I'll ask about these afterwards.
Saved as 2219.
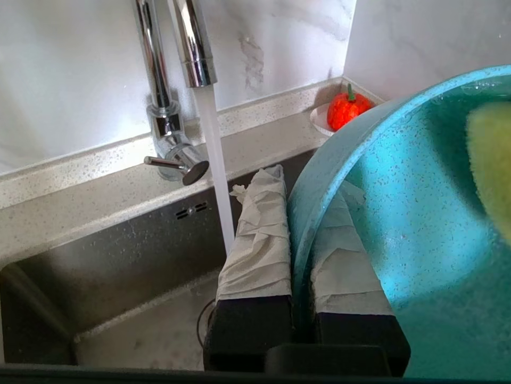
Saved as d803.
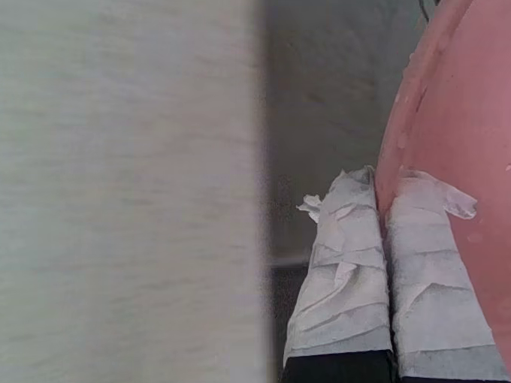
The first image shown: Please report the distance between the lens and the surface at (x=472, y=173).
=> The camera is separated from the surface at (x=472, y=173) by 14 centimetres.
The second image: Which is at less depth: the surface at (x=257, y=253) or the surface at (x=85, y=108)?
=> Looking at the surface at (x=257, y=253) and the surface at (x=85, y=108), what sits nearer the lens is the surface at (x=85, y=108).
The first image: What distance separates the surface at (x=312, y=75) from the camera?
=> In camera coordinates, the surface at (x=312, y=75) has a depth of 63 centimetres.
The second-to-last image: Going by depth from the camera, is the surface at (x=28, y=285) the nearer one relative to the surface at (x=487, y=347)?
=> nope
